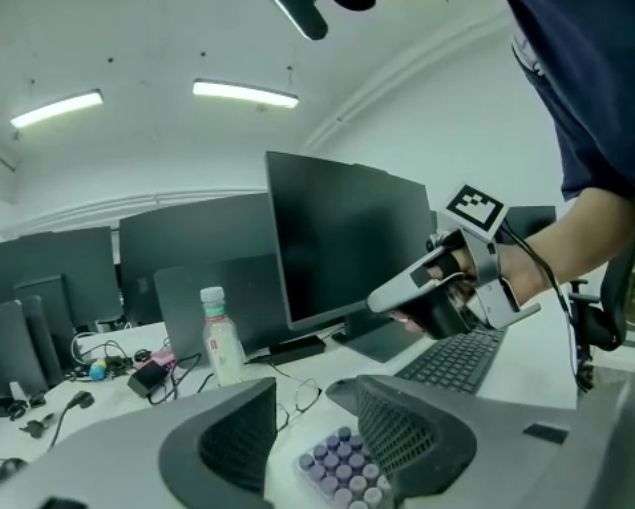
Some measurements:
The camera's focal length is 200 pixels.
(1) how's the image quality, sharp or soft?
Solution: a bit soft, with wide-angle distortion
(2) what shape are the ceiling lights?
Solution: long thin bars
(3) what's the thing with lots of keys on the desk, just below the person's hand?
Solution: It's a dark computer keyboard.
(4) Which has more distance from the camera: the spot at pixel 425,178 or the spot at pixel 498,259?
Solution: The spot at pixel 425,178
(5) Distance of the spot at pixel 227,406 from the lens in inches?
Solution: Approximately 3 in
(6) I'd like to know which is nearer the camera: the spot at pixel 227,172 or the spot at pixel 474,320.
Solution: The spot at pixel 474,320
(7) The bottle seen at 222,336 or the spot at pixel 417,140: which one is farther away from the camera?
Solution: The spot at pixel 417,140
